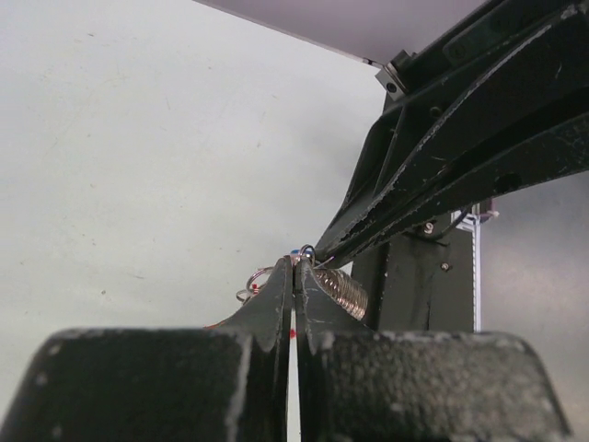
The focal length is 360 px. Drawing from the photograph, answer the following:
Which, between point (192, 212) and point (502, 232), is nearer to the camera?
point (192, 212)

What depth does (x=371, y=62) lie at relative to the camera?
0.719 meters

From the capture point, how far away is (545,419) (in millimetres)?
30

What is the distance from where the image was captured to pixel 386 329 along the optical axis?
1.342 feet

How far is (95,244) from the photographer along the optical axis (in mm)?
385

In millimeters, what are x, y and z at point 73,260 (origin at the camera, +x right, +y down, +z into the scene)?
(-234, 38, 372)

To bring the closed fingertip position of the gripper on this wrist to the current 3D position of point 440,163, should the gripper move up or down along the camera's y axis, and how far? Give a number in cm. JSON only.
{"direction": "up", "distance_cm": 4.0}

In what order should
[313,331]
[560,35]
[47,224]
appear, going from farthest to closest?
[47,224]
[560,35]
[313,331]

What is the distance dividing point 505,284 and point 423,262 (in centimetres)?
12.0

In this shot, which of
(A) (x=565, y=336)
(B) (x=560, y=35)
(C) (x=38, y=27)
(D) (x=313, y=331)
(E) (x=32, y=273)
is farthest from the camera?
(C) (x=38, y=27)

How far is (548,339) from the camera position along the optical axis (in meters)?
0.449

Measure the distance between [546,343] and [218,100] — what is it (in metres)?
0.545

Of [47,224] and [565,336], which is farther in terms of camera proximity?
[565,336]

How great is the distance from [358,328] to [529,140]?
0.091 metres

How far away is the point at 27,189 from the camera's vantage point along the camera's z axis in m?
0.398

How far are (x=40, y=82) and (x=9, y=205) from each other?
7.56 inches

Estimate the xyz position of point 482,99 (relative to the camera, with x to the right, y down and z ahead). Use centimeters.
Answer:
(6.1, -4.1, 11.8)

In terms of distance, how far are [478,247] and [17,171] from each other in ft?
1.915

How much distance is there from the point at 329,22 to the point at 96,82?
1.432 ft

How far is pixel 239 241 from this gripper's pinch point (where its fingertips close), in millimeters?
282

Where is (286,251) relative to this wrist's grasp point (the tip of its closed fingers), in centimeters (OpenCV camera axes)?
(-1.1, 1.6, 28.2)

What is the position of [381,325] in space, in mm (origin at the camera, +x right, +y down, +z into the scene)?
(96, 116, 411)

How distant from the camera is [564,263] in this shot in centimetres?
51.4

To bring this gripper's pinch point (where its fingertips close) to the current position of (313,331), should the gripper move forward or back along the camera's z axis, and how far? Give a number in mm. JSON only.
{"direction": "back", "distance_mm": 72}

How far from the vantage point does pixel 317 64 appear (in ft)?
2.022

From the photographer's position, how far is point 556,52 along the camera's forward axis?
102 millimetres
